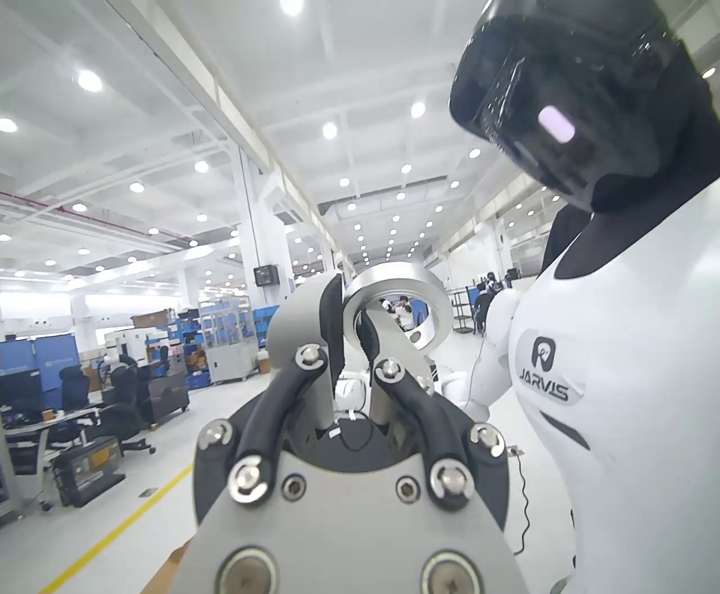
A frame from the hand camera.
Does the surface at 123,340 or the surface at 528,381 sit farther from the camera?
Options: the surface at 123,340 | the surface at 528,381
the surface at 123,340
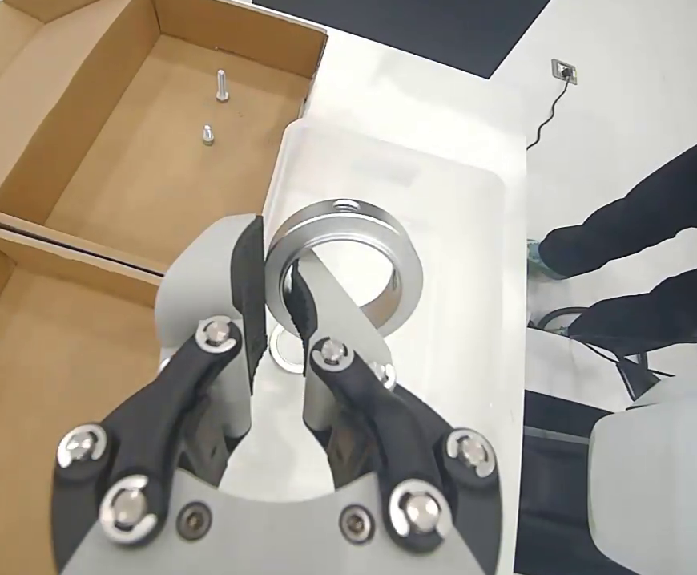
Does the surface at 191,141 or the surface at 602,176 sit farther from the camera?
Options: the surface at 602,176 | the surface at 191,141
the surface at 602,176
